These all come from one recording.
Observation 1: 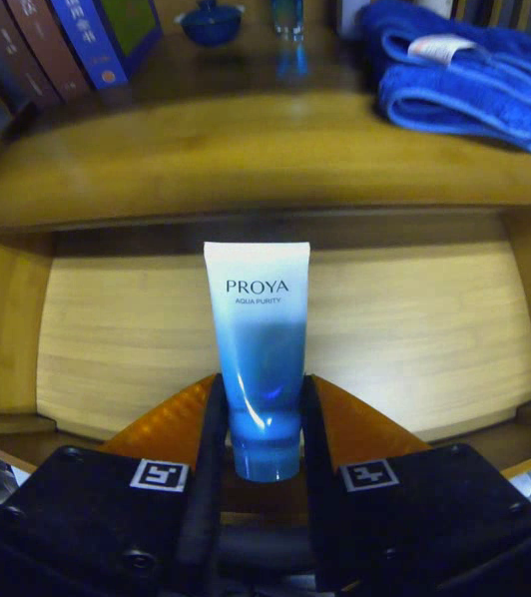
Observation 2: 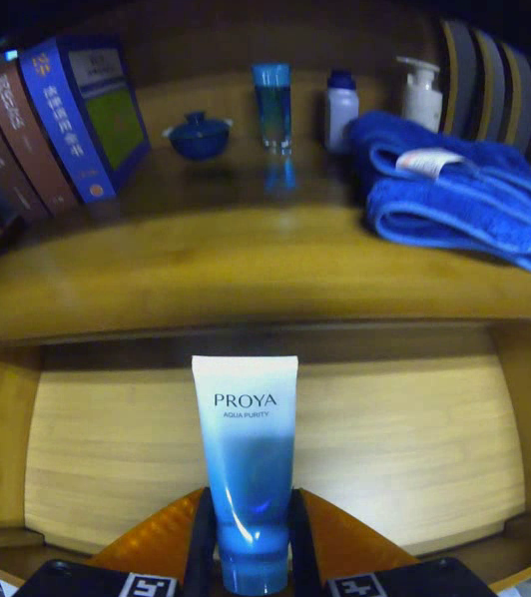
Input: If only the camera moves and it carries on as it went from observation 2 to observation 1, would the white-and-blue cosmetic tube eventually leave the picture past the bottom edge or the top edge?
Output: the top edge
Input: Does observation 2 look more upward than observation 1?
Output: yes
